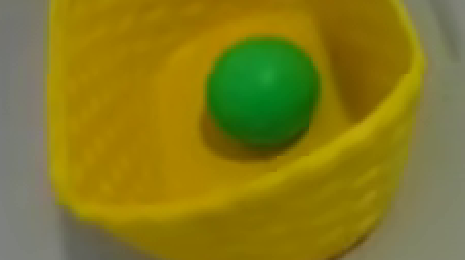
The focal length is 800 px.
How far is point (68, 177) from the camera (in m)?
0.376
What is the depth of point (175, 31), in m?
0.528
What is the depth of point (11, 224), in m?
0.512
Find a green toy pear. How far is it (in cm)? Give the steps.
Position in the image: (263, 93)
Endpoints: (263, 37), (263, 152)
Apparent span = 152 − 37 = 115 px
Real span ≈ 6.8 cm
Depth = focal length × real span / apparent span = 800 × 6.8 / 115 = 47.3 cm
